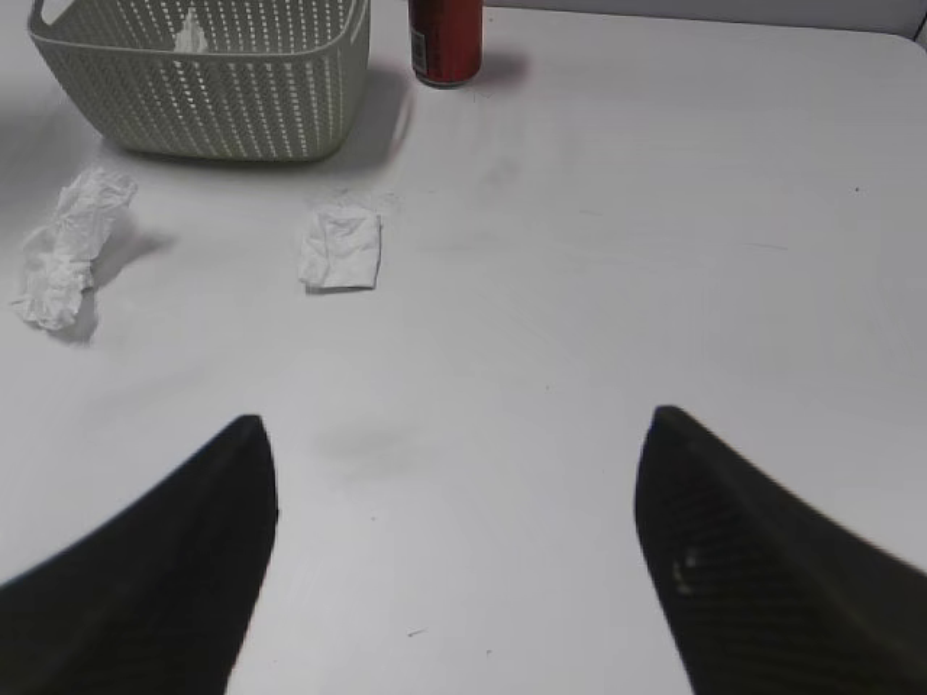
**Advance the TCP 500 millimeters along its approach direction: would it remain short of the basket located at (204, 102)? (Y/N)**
N

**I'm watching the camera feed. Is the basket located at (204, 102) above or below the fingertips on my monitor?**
above

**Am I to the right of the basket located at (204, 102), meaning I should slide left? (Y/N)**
Y

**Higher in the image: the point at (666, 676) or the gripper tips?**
the gripper tips

